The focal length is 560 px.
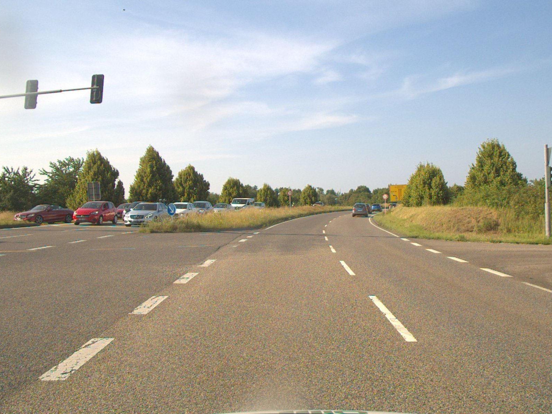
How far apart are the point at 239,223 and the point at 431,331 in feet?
85.8

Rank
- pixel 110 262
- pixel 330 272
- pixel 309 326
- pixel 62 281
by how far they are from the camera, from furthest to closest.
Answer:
pixel 110 262 → pixel 330 272 → pixel 62 281 → pixel 309 326

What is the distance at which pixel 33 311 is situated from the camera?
7848mm

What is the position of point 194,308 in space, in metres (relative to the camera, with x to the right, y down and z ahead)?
(-1.20, 1.42, 8.25)

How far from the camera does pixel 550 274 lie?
516 inches

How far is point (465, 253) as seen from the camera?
1845 centimetres

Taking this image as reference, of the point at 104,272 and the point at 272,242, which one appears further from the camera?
the point at 272,242

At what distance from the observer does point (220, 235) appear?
86.0ft

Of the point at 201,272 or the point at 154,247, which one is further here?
the point at 154,247

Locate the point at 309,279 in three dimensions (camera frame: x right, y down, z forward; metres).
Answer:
(0.68, 1.40, 11.21)

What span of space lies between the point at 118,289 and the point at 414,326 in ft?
17.2

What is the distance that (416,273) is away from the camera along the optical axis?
12.8 m

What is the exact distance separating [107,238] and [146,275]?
12.5m

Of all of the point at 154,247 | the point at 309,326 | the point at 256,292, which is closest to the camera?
the point at 309,326

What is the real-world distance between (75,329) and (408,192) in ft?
236

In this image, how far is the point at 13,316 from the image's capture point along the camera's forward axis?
7452 mm

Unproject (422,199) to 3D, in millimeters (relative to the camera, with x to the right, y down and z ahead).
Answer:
(16013, -797, 60603)

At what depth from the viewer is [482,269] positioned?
1377 cm

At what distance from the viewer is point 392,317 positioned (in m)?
7.66

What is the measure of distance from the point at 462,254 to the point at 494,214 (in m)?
13.7

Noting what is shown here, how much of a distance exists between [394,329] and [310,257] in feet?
30.3

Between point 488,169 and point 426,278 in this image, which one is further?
point 488,169

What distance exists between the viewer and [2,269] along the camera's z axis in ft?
41.9
